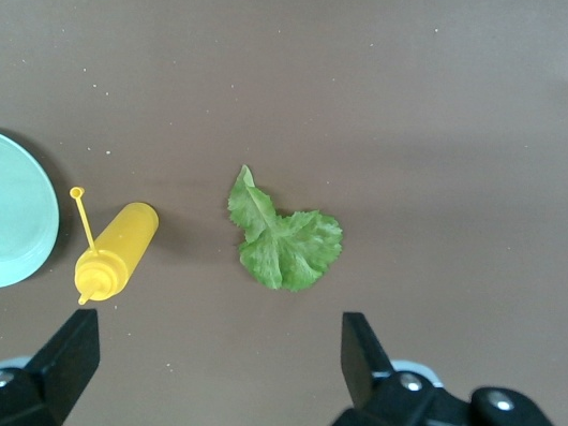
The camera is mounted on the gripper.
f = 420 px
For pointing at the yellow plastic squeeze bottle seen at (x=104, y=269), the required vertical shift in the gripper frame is down.
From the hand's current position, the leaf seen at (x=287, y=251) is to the right.
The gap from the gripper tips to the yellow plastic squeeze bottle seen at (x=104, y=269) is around 22.5 cm.
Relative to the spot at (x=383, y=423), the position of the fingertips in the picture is higher.
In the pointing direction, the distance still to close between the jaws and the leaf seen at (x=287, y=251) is 33.2 cm.
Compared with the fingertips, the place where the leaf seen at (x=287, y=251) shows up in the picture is higher.
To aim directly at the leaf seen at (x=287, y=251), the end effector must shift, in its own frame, down.
